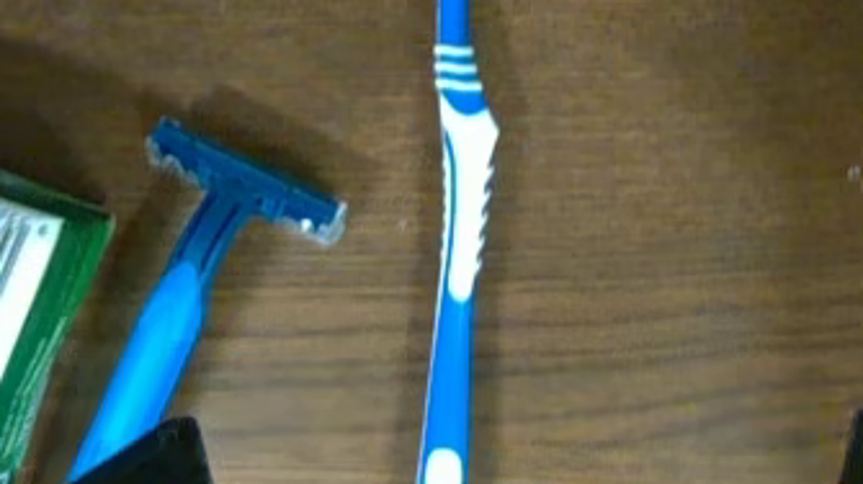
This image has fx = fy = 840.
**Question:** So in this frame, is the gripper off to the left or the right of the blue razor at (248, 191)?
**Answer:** Right.

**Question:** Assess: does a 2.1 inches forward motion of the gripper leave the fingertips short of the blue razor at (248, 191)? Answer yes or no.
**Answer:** Yes.

